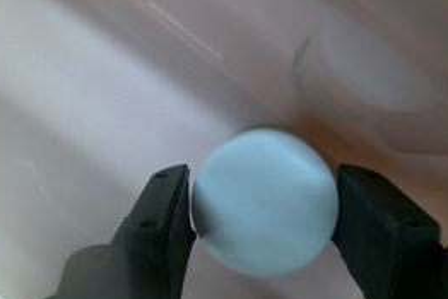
Could you tell me the width of the small white ball, in cm? Leave out the unit.
Answer: 3.5
I'd like the distance from the camera to the small white ball. Report lengths in cm. Leave out the unit.
Answer: 9.0
